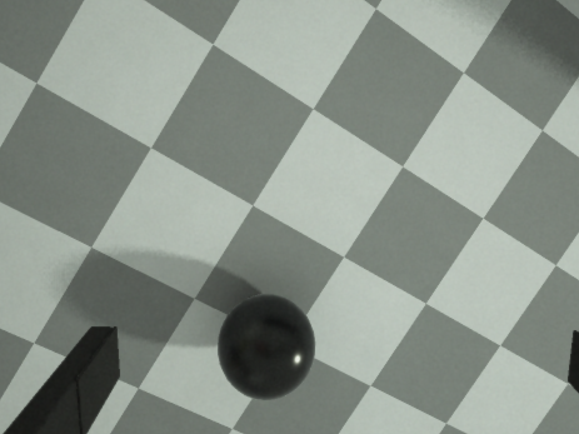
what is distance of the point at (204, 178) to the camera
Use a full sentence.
The camera sees the point at (204, 178) at a depth of 197 mm.
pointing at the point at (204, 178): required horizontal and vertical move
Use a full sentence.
Before approaching the point at (204, 178), the arm must first move 50 mm left and 22 mm up.
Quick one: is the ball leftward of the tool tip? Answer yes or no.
yes
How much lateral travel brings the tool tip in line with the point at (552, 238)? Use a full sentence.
Lining my fingers up with the point at (552, 238) takes a sideways move of 126 mm right.
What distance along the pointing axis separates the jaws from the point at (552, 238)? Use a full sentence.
Along the tool axis, the point at (552, 238) sits beyond the tool tip by 127 mm.
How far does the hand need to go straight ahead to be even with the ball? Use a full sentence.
The axial distance from the jaws to the ball is 63 mm.
